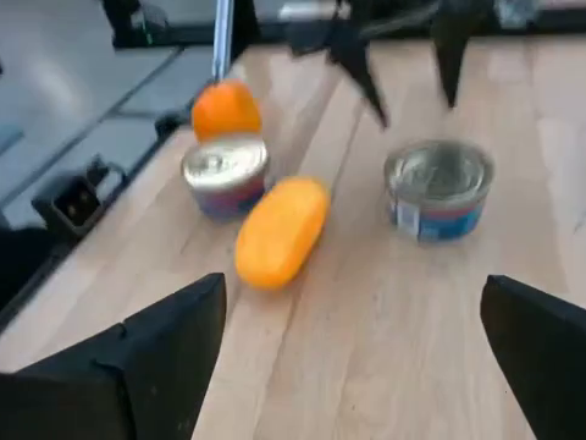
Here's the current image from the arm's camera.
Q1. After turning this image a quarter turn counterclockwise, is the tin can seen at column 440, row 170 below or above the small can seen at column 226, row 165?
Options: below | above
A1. above

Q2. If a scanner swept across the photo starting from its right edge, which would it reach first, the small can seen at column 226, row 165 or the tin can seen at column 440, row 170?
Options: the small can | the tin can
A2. the tin can

